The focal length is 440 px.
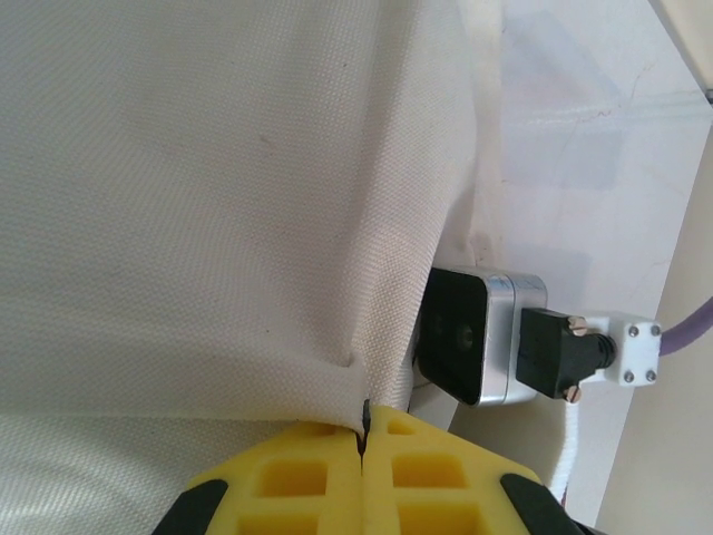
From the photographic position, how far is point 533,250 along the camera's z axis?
14.32 inches

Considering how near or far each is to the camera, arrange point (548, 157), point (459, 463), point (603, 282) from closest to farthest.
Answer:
1. point (459, 463)
2. point (548, 157)
3. point (603, 282)

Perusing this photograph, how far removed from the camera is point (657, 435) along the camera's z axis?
586 mm

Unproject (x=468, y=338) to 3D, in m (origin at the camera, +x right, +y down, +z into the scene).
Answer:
(0.037, 0.024, 0.146)

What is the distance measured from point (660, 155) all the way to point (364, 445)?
22.01 inches

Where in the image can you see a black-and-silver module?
(481, 336)

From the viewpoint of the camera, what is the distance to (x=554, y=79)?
334mm

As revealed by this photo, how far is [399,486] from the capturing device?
2.70 inches

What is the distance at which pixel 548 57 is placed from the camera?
32.5cm

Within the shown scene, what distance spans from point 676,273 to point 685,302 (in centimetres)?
4.0

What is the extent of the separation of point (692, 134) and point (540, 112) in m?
0.349

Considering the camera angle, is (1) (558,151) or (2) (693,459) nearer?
(1) (558,151)

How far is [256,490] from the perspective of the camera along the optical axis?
0.061m

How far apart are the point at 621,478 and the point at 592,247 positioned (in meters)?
0.390

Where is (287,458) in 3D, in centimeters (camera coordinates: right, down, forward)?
(-1.1, 3.1, 7.1)

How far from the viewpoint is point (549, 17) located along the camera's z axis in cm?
31.6

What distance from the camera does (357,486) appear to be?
0.061 meters

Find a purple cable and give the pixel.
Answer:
(685,332)

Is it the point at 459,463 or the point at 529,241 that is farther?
the point at 529,241
